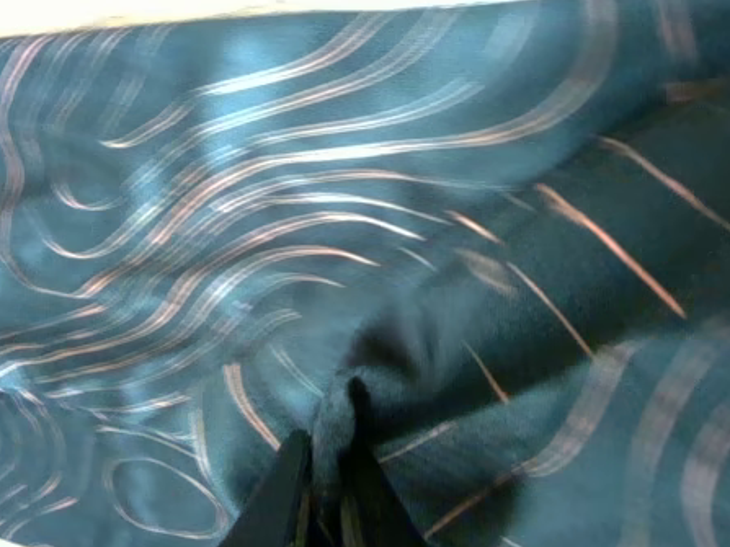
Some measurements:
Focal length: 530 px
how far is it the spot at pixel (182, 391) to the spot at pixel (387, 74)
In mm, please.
Approximately 112 mm.
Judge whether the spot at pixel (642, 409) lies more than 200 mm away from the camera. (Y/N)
N
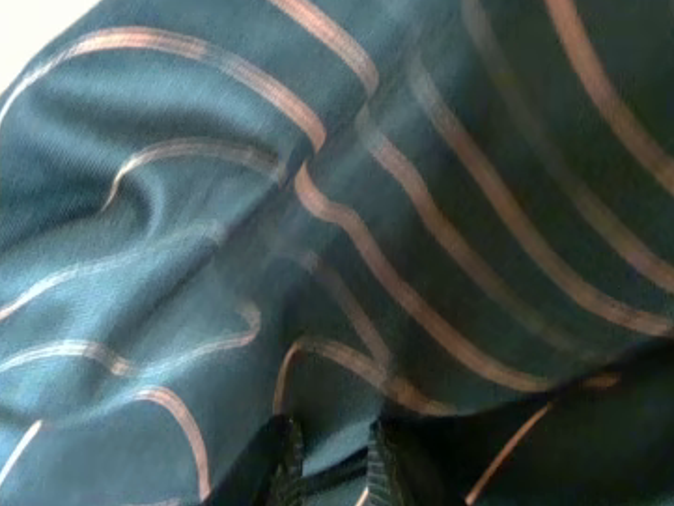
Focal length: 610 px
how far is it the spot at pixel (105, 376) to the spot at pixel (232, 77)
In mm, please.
Approximately 57 mm.
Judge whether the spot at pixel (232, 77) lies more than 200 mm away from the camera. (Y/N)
N
